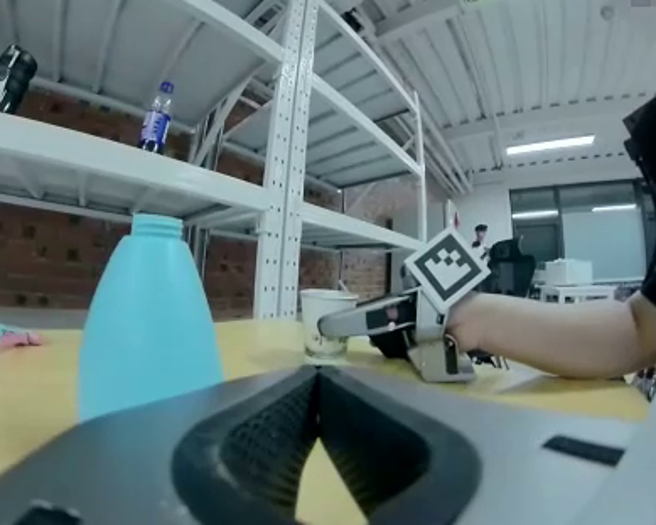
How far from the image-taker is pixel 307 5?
63.9 cm

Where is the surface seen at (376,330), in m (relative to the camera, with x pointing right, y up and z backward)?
(0.052, -0.073, -0.268)

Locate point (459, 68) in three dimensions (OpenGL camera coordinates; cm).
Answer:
(138.8, 199.0, -204.2)

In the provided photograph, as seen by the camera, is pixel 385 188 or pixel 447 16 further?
pixel 385 188

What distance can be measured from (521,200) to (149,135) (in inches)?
233.30

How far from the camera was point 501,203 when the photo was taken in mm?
4481

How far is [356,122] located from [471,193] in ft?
16.478

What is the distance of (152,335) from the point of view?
0.311 ft

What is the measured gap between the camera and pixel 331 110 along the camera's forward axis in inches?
32.95

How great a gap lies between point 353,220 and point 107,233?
91.3 cm

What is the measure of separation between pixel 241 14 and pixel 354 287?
1917 millimetres

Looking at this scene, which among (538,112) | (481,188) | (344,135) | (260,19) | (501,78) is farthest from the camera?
(481,188)

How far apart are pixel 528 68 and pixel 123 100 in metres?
3.395

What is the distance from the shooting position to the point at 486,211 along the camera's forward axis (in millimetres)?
4654

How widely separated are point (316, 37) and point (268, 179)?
2.840 feet

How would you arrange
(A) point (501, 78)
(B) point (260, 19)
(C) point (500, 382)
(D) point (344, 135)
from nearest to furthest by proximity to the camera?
(C) point (500, 382) → (D) point (344, 135) → (B) point (260, 19) → (A) point (501, 78)

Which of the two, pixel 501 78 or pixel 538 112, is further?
pixel 538 112

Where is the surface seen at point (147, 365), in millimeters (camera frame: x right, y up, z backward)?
(-75, -45, -91)

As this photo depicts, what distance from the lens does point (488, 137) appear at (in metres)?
3.296

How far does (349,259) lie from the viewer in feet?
6.670

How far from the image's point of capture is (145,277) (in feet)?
0.325

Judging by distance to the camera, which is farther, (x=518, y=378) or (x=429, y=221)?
(x=429, y=221)

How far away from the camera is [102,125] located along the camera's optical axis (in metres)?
0.705
